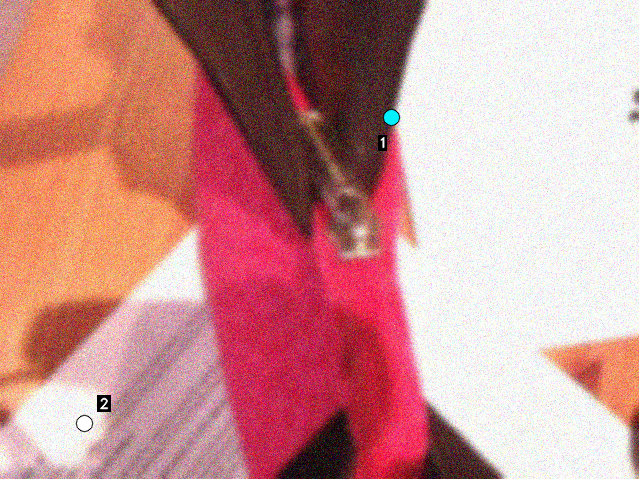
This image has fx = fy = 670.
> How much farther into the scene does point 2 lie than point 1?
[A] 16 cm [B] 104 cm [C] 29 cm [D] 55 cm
[A]
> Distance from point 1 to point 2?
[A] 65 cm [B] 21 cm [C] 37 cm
[B]
